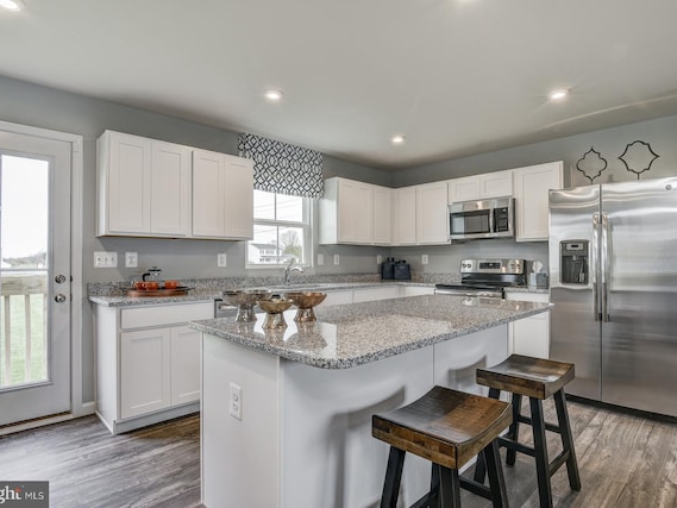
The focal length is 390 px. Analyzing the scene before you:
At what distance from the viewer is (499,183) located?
13.3 feet

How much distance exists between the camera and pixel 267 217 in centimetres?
423

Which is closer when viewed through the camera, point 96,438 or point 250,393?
point 250,393

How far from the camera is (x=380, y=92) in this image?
2888 millimetres

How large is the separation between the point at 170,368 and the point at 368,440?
1.80m

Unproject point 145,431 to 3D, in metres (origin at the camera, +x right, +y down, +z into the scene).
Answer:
(-1.30, 1.20, 2.67)

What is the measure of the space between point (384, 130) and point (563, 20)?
1880 mm

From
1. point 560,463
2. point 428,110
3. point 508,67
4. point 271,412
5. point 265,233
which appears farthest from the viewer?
point 265,233

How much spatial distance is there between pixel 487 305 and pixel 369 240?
2.59 meters

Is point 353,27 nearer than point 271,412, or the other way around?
point 271,412

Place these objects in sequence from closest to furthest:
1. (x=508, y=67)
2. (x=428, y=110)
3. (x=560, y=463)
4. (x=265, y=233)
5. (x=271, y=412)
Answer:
(x=271, y=412), (x=560, y=463), (x=508, y=67), (x=428, y=110), (x=265, y=233)

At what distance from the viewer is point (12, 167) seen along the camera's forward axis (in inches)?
108

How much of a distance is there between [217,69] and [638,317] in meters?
3.46

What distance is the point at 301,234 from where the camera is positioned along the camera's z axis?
4554 millimetres

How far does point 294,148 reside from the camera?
4270 mm

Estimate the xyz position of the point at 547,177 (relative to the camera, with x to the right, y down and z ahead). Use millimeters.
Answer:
(2025, -736, 3721)

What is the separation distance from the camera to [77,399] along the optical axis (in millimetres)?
2919

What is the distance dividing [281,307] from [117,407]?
183 centimetres

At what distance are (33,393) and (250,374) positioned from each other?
229cm

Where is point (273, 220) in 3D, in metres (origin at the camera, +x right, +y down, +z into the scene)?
(-0.71, -0.36, 4.26)

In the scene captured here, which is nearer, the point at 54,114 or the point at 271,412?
the point at 271,412

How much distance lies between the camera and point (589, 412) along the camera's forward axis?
9.76 ft

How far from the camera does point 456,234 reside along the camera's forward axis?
4.38 metres
